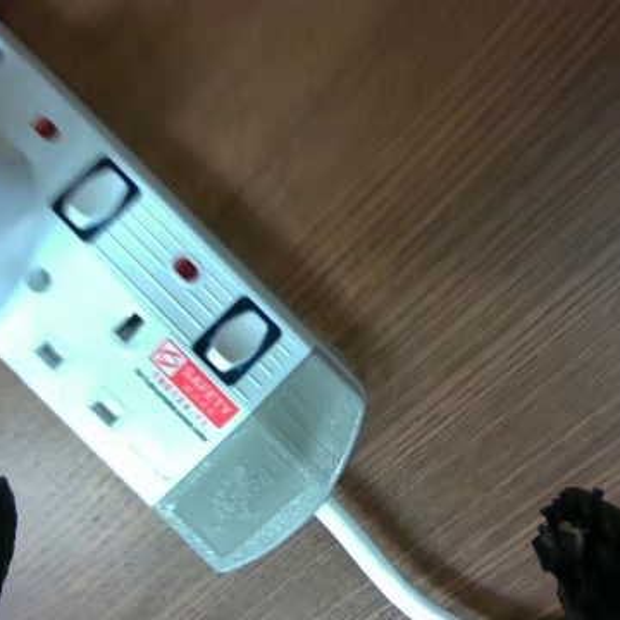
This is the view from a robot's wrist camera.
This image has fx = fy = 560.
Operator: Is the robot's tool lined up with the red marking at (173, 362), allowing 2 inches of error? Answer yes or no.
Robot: Yes
